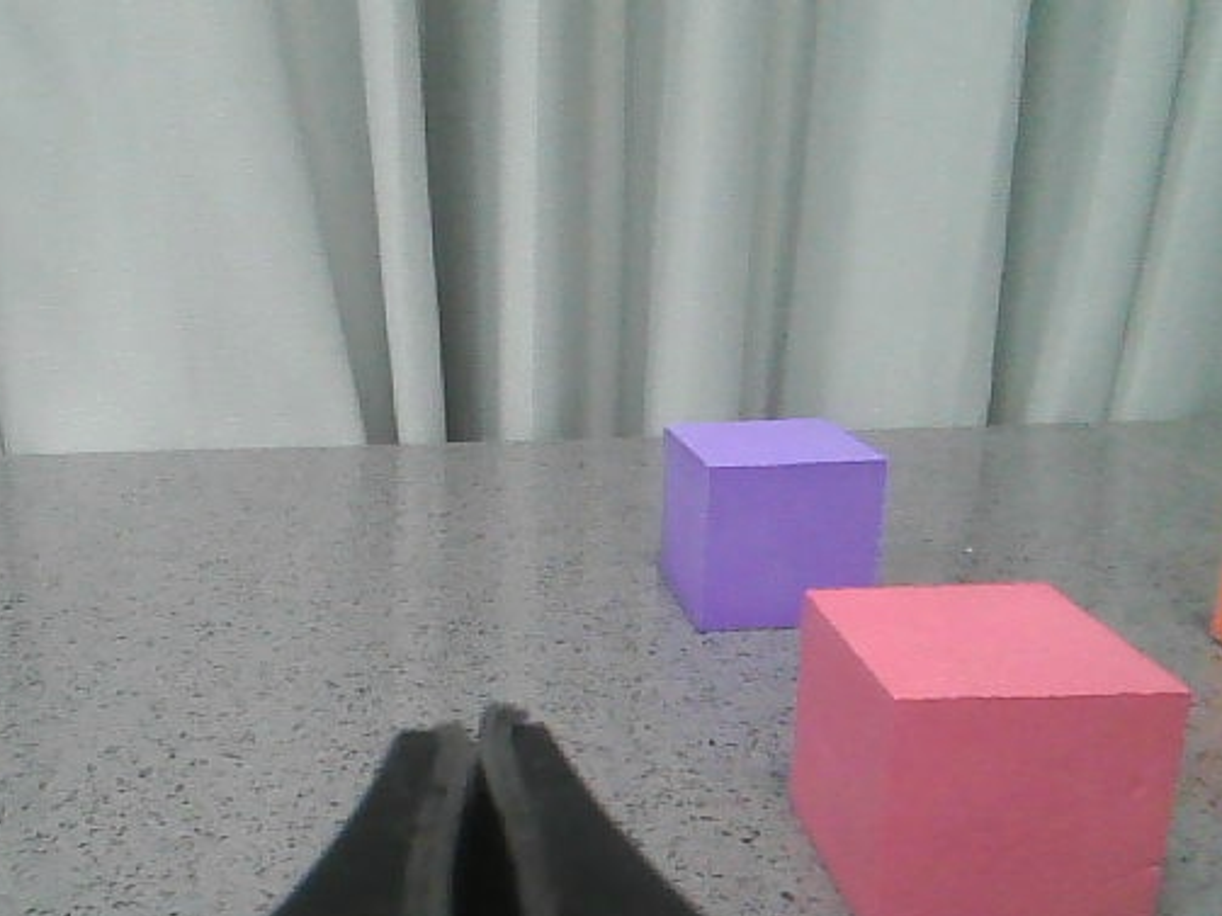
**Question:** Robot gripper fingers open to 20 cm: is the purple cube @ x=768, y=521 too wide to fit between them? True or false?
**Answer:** false

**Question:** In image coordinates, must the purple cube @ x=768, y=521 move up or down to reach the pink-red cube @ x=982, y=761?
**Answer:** down

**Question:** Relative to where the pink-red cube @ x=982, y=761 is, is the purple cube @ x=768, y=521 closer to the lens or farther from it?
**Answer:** farther

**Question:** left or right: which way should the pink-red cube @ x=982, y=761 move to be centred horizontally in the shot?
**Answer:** left

